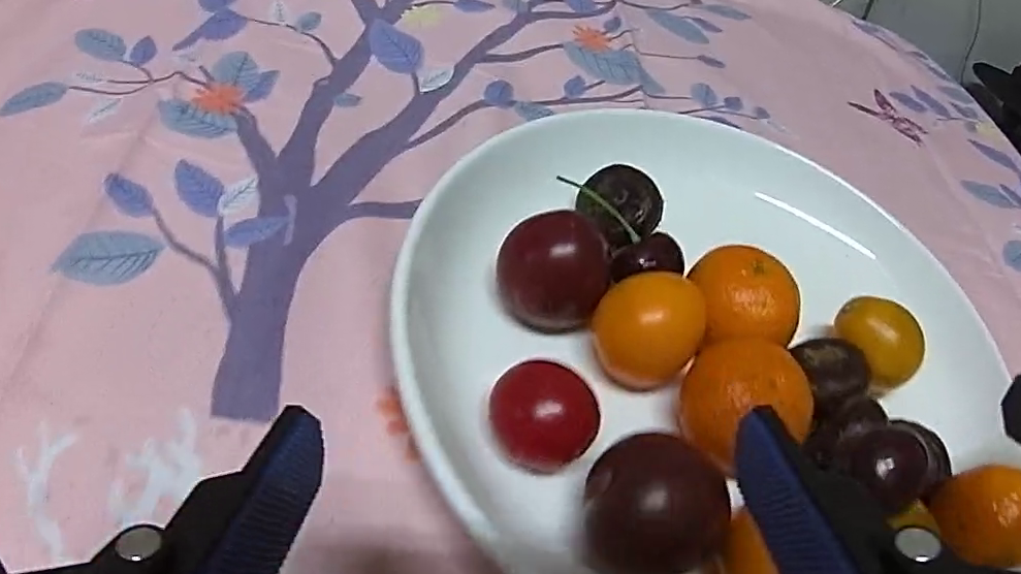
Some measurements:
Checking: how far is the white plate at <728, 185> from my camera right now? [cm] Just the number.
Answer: 29.5
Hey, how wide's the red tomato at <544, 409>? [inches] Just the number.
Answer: 1.2
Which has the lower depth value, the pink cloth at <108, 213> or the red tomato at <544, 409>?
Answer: red tomato
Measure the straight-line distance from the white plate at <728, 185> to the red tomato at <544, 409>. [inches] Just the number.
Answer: 6.8
